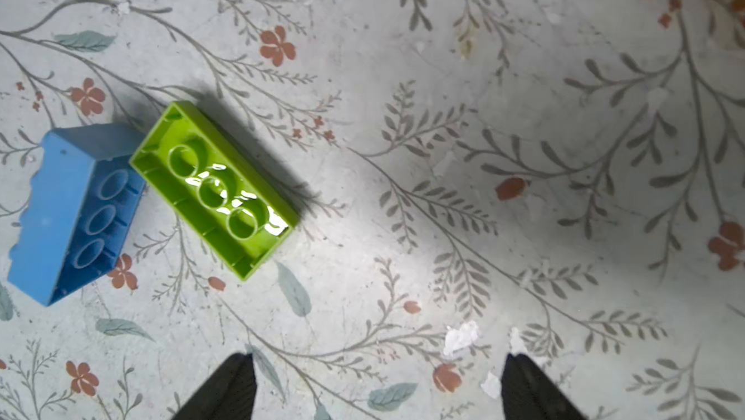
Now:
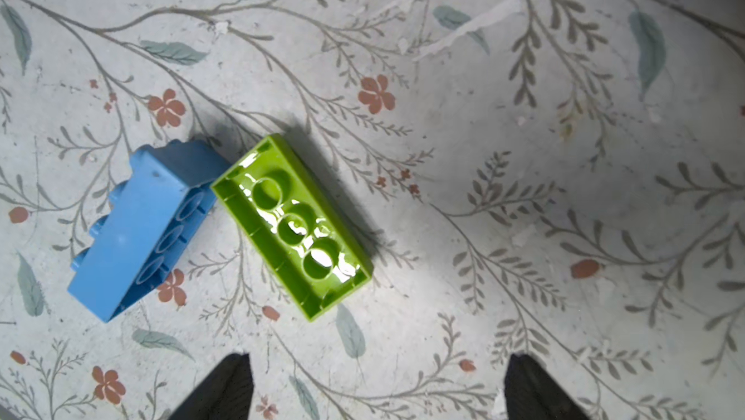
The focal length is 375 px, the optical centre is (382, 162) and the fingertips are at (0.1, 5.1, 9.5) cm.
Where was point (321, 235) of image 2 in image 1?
[248, 196]
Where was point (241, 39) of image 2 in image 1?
[143, 16]
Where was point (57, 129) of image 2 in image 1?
out of view
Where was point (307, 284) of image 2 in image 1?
[240, 246]
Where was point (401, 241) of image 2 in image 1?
[326, 191]
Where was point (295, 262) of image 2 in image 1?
[224, 225]
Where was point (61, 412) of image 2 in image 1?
[45, 411]
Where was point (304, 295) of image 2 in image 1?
[237, 257]
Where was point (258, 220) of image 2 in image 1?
[183, 189]
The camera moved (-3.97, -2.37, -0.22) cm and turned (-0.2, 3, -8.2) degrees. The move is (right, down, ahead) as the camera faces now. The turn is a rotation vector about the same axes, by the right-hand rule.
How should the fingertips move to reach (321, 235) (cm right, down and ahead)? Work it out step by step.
In image 1: (248, 196)
Lens distortion: small
Without the rotation = (248, 196) rotated by (0.2, -3, 8.2) degrees = (222, 174)
Parallax in x = 222 − 321 = -99 px
Pixels from centre = 222 − 382 = -160 px
Depth = (focal length × move right − pixels from centre × move ahead) / parallax = (375 × (-3.97) − (-160) × (-0.22)) / (-99) = (-1488.75 − 35.2) / (-99) = -1523.95 / (-99) = 15.4 cm
Right of the camera ≈ -2.5 cm
Down from the camera ≈ 2.8 cm
Offset = (right, down, depth) − fingertips = (-2.5, 2.8, 15.4) − (0.1, 5.1, 9.5) = (-2.6, -2.3, 5.9) cm
Between the fingers? no
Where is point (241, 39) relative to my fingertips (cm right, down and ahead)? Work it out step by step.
In image 1: (143, 16)
Lens distortion: small
Without the rotation = (143, 16) rotated by (0.2, -3, 8.2) degrees = (139, -26)
Parallax in x = 139 − 241 = -102 px
Pixels from centre = 139 − 382 = -243 px
Depth = (focal length × move right − pixels from centre × move ahead) / parallax = (375 × (-3.97) − (-243) × (-0.22)) / (-102) = (-1488.75 − 53.46) / (-102) = -1542.21 / (-102) = 15.1 cm
Right of the camera ≈ -5.7 cm
Down from the camera ≈ -4.6 cm
Offset = (right, down, depth) − fingertips = (-5.7, -4.6, 15.1) − (0.1, 5.1, 9.5) = (-5.8, -9.7, 5.6) cm
Between the fingers? no
